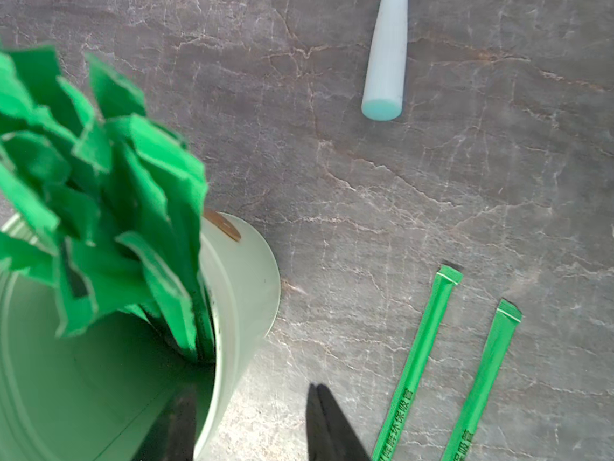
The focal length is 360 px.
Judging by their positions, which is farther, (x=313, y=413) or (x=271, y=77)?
(x=271, y=77)

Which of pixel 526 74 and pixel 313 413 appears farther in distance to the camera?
pixel 526 74

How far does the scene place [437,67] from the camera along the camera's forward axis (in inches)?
10.70

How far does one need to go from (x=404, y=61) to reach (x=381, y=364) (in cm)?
19.2

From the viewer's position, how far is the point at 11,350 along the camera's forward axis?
0.14m

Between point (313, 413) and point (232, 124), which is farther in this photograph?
point (232, 124)

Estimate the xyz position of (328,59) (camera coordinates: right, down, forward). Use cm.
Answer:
(1.5, -12.1, 27.3)

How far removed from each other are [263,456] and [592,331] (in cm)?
22.8

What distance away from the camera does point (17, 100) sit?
56 millimetres

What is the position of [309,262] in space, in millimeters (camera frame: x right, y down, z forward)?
(0, 21, 271)

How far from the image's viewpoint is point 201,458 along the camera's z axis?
270mm

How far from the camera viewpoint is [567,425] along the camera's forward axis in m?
0.27

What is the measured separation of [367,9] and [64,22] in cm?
25.9

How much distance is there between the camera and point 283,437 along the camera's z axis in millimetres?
269

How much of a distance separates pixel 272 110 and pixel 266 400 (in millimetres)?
200

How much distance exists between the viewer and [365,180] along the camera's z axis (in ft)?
0.89

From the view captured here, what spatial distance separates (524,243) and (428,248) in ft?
0.19

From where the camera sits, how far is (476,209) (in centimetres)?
27.0

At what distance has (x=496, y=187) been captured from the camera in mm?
270

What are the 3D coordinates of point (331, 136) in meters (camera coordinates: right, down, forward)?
(0.016, -0.066, 0.272)
